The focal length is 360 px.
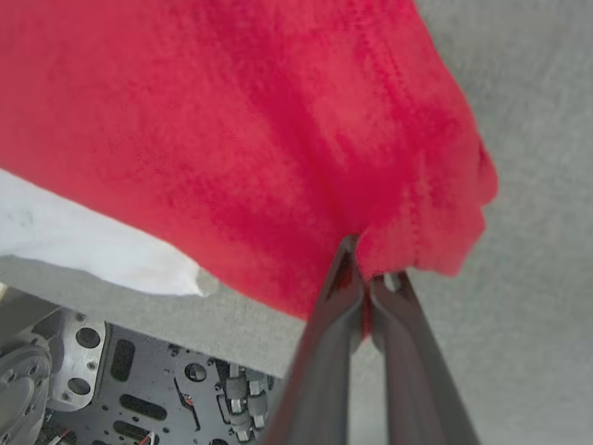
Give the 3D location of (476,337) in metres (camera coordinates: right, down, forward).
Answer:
(0.075, 0.049, 0.140)

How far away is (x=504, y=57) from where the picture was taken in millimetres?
110

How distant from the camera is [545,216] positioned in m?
0.119

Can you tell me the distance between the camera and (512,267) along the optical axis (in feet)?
0.420

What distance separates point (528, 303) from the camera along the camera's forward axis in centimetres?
13.0

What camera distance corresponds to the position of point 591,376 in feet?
0.442

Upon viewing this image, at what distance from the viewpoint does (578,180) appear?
0.115 metres

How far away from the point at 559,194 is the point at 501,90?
4.4 cm

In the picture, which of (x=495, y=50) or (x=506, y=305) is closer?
(x=495, y=50)

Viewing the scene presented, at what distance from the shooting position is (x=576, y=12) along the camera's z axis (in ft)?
0.339

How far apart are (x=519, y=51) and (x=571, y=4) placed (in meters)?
0.023

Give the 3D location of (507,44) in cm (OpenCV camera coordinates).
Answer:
(7.0, -6.0, 10.9)

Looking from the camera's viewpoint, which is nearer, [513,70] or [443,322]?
[513,70]

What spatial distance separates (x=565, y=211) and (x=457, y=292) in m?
0.051

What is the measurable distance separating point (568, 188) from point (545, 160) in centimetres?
1.4

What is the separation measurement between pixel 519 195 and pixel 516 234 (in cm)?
1.5

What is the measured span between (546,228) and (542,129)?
37mm

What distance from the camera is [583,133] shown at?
11.1 centimetres

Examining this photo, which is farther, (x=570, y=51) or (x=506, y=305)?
(x=506, y=305)

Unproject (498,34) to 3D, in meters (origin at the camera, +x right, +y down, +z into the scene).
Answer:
(0.066, -0.063, 0.109)

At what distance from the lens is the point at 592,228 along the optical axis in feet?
0.382
